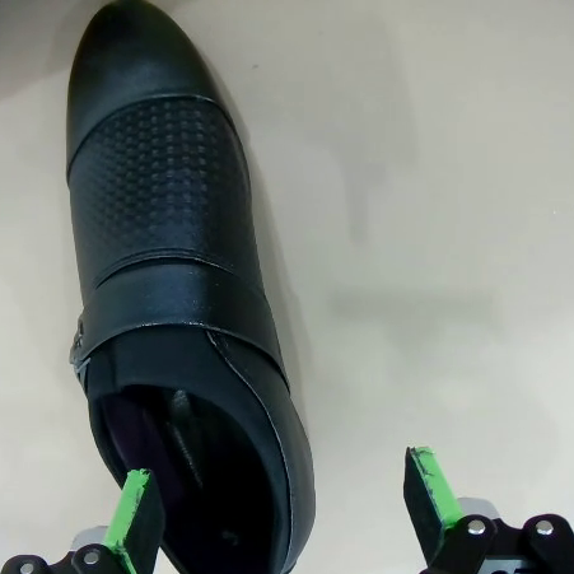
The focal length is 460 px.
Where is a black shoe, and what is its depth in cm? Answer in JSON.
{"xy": [177, 355], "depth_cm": 13.2}
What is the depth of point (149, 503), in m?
0.115
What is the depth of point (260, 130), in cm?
20.9
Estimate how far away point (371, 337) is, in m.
0.227
